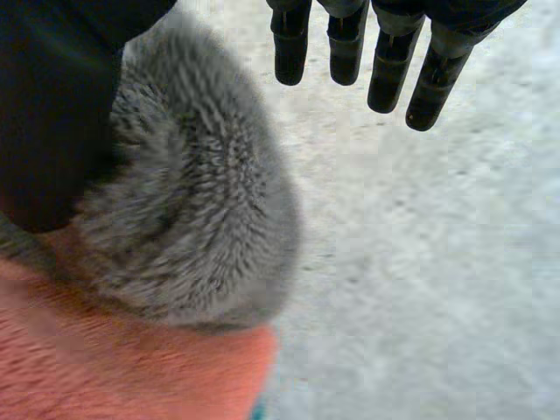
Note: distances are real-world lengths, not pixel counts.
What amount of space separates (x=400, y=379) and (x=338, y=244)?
0.222 metres

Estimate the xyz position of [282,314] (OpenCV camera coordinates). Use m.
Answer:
(0.008, 0.168, 0.540)

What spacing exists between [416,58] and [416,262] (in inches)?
13.20

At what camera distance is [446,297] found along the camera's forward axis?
0.524m

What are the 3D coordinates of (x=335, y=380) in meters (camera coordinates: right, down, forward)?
(0.089, 0.264, 0.524)

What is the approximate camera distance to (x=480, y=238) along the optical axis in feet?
1.735

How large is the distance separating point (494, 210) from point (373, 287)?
0.735ft

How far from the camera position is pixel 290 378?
529mm

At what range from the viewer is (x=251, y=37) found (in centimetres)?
59.3

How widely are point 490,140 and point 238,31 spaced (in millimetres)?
456

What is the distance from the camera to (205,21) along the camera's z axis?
603mm

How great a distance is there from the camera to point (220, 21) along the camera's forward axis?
601 millimetres

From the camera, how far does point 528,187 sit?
0.531 m

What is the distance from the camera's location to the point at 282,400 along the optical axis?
52.7cm
